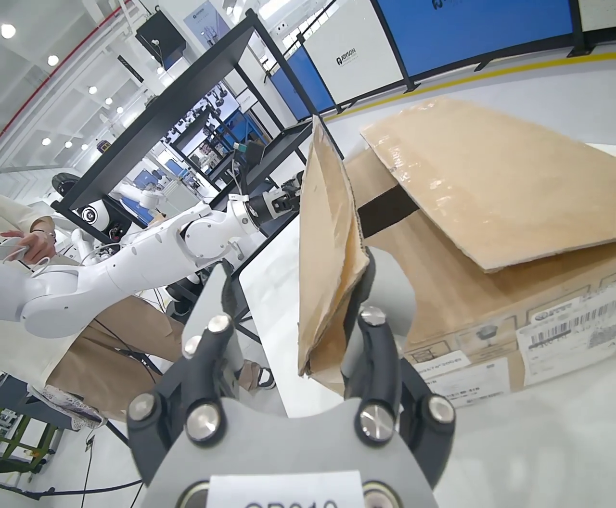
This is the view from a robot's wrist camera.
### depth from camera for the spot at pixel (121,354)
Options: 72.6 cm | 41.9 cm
72.6 cm

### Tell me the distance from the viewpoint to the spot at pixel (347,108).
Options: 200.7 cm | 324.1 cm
324.1 cm

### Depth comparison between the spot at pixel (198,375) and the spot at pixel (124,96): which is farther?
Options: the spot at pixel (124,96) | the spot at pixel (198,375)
the spot at pixel (124,96)

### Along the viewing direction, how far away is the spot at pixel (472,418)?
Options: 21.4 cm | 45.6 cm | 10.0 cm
21.4 cm

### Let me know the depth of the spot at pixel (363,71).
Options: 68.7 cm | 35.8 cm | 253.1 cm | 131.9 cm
253.1 cm

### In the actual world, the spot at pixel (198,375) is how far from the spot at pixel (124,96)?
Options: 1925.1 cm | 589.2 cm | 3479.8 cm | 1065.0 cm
589.2 cm

